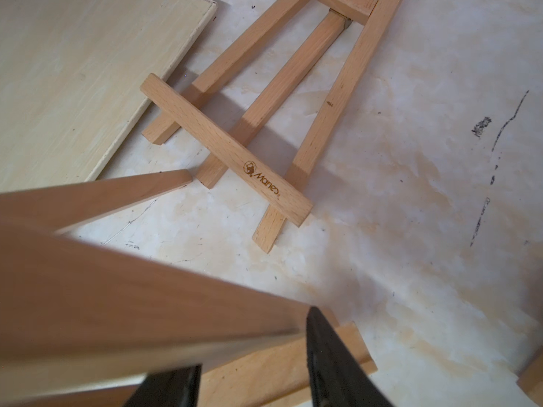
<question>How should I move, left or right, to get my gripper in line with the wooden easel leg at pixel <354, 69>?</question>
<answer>Hmm, right.</answer>
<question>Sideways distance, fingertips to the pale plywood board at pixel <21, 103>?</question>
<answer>About 27.8 centimetres left, I think.</answer>
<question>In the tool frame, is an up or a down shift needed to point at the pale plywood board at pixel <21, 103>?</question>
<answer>Shift up.</answer>
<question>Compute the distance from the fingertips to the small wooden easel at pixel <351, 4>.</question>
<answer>About 27.4 centimetres.</answer>
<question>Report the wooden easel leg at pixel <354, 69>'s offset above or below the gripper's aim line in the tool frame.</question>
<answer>The gripper should go 7.5 centimetres up.</answer>
